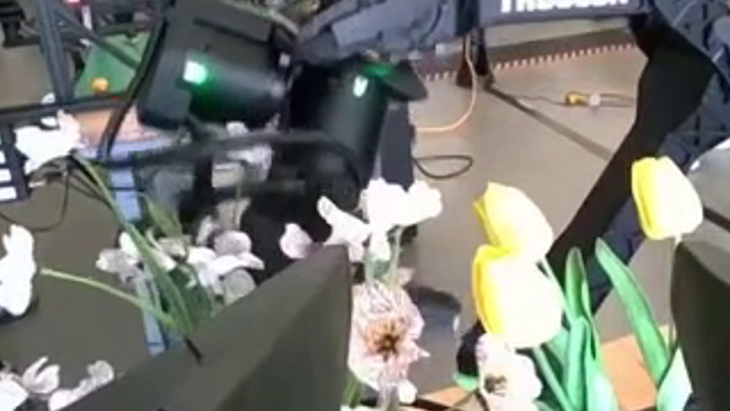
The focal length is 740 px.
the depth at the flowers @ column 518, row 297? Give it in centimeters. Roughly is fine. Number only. 31
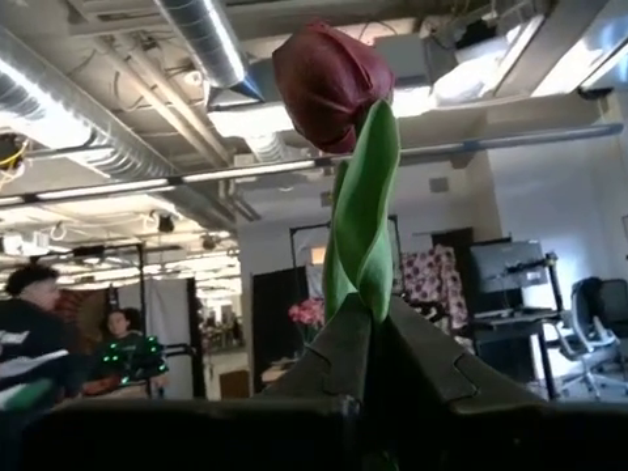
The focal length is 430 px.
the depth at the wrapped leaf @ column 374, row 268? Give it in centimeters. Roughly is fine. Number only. 10
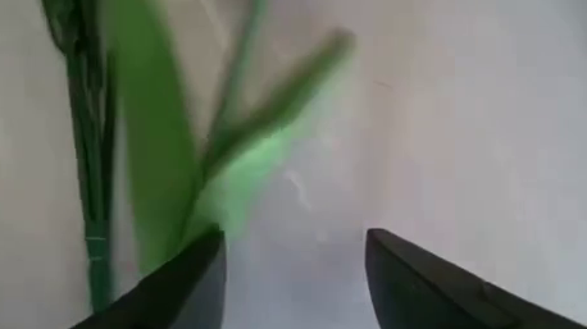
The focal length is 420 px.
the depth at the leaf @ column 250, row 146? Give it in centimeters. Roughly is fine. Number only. 12
